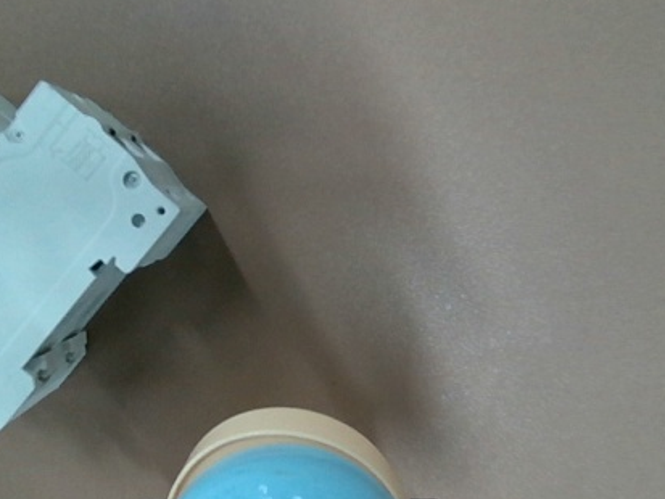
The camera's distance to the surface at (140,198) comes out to 14.5 centimeters.
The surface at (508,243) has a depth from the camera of 18.2 centimeters.
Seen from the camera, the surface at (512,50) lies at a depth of 17.8 centimeters.
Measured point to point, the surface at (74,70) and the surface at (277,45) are 5.7 centimeters apart.
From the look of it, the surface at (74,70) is 17.6 centimeters from the camera.
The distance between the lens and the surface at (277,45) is 17.7 centimeters.
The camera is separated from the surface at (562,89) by 17.9 centimeters.
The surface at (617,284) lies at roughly 18.4 centimeters from the camera.
